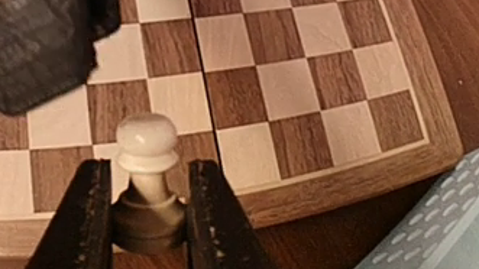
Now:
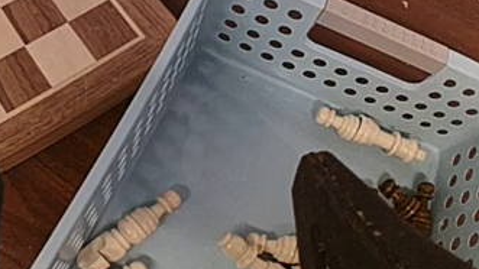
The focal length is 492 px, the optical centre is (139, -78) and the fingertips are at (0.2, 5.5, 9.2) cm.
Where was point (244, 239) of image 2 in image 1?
out of view
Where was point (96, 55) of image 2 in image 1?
[382, 146]
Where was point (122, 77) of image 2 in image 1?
[398, 178]
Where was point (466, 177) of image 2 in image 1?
out of view
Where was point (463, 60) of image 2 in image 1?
out of view
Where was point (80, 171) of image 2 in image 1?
[311, 253]
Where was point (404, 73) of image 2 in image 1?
out of view
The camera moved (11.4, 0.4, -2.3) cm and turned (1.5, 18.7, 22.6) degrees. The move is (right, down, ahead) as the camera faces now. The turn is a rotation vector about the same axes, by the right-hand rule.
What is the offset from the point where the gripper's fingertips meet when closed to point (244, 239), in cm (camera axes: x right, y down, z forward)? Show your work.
In image 1: out of view, so can't triangulate
Depth ≈ 23.0 cm
Right of the camera ≈ 5.8 cm
Down from the camera ≈ 17.6 cm
Offset = (right, down, depth) - fingertips = (5.8, 17.6, 23.0) - (0.2, 5.5, 9.2) = (5.6, 12.1, 13.8) cm
Between the fingers? no
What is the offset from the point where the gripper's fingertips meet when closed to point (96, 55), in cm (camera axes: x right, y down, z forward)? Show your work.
In image 1: (382, 146)
Lens distortion: too large to triangulate
Depth ≈ 27.5 cm
Right of the camera ≈ -2.5 cm
Down from the camera ≈ 7.7 cm
Offset = (right, down, depth) - fingertips = (-2.5, 7.7, 27.5) - (0.2, 5.5, 9.2) = (-2.7, 2.2, 18.3) cm
Between the fingers? no
